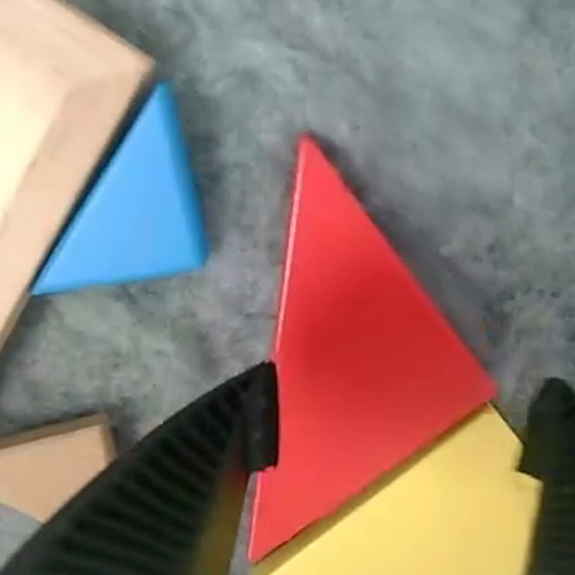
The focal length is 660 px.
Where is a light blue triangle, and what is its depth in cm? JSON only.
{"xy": [131, 210], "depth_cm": 12.3}
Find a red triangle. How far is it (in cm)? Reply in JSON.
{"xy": [360, 327], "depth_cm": 13.4}
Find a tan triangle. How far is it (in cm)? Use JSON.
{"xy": [30, 467], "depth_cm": 13.6}
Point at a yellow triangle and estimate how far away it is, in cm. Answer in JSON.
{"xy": [434, 531], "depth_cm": 14.9}
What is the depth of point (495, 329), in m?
0.146
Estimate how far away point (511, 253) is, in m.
0.141
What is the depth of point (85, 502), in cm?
9.0
